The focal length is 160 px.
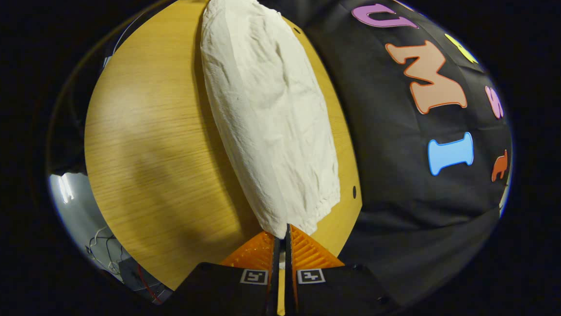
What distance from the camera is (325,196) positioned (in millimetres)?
304

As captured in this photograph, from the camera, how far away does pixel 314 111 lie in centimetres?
34.9

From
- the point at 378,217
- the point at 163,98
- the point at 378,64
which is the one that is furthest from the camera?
the point at 378,217

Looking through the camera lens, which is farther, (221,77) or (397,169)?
(397,169)

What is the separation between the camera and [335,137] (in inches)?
17.92

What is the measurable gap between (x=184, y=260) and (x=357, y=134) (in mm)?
709

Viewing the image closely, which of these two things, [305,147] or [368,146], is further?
[368,146]

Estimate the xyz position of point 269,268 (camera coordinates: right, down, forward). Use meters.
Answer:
(-0.006, 0.067, 0.063)

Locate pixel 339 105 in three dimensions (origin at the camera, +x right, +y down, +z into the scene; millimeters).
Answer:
(250, -253, 590)

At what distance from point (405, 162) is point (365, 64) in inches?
19.30

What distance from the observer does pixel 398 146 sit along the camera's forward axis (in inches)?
19.53

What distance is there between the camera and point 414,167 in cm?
46.8

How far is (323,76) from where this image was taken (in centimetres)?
52.2

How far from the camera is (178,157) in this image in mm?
107

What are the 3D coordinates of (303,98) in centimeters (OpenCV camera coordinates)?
(4.7, -14.2, 30.1)

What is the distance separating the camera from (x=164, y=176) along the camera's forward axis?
0.312ft

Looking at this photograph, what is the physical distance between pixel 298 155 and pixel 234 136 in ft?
0.442

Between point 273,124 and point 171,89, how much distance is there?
0.137 metres

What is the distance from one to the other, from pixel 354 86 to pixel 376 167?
411 millimetres

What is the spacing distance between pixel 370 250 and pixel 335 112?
784 mm

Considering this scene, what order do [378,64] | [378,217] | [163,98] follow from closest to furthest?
[163,98], [378,64], [378,217]

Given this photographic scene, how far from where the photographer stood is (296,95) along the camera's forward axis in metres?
0.272

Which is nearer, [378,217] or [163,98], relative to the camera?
[163,98]
